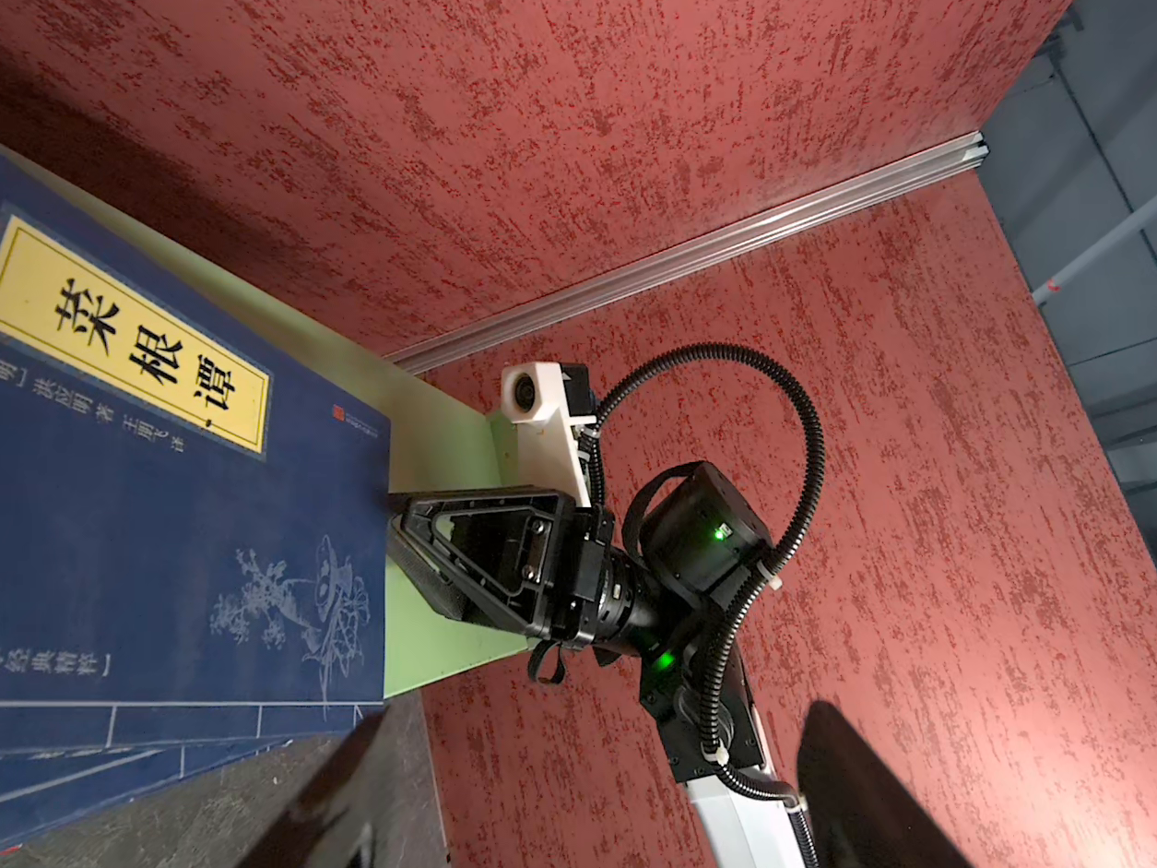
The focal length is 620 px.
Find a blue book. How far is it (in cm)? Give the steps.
Pixel: (63, 540)
Edges: (55, 195), (55, 749)
Size in pixels = 749 - 195 = 554 px
Physical size ≈ 12.9 cm
Distance = focal length × physical size / size in pixels = 620 × 12.9 / 554 = 14.4 cm
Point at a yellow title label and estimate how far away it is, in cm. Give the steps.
Pixel: (50, 302)
Edges: (109, 385), (151, 302)
Size in pixels = √((151 - 109)² + (385 - 302)²) = 93 px
Physical size ≈ 2.6 cm
Distance = focal length × physical size / size in pixels = 620 × 2.6 / 93 = 17.3 cm
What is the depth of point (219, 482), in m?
0.205
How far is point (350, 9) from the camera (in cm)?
41.2
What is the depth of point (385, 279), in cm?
76.4
